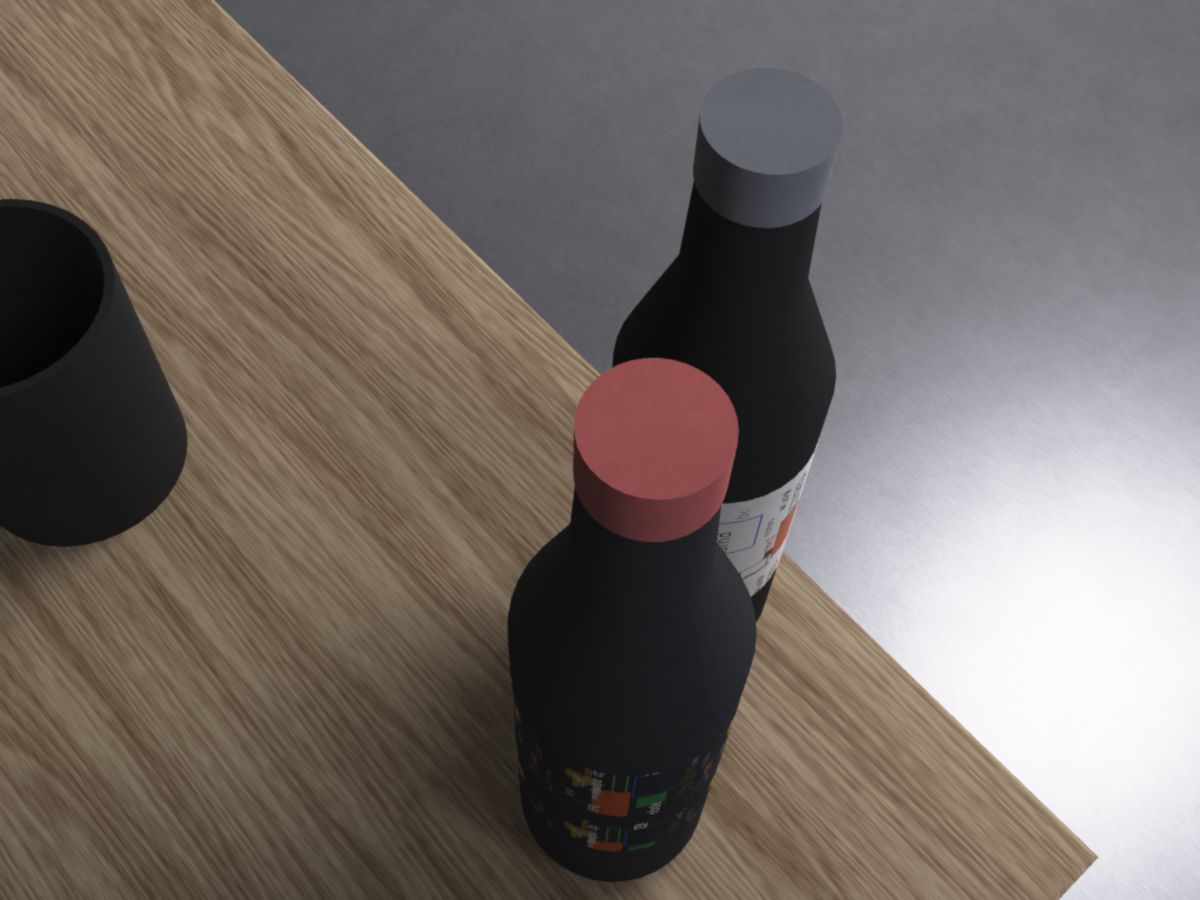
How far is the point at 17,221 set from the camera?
0.447 m

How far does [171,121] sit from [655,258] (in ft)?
2.990

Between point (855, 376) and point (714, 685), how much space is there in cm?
111.7

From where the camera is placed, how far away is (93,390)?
1.407 feet

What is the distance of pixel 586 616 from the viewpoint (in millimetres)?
294

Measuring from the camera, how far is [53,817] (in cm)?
44.2

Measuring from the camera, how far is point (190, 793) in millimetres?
447

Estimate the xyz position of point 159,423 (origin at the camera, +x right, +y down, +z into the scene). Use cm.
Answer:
(-15.2, -0.9, 47.6)

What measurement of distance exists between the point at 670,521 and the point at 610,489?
0.045 feet

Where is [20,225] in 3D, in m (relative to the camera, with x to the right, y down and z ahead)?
(-0.189, -0.073, 0.449)

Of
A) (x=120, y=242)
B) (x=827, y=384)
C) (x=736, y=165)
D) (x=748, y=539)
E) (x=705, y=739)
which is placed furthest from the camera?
(x=120, y=242)

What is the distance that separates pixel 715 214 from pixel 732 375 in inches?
1.96

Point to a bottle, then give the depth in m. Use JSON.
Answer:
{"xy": [632, 628], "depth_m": 0.291}

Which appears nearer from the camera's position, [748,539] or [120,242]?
[748,539]

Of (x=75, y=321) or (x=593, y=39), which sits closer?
(x=75, y=321)

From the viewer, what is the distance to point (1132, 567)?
1.299 meters

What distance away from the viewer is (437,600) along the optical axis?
1.583 ft

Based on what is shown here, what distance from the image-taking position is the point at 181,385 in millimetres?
524
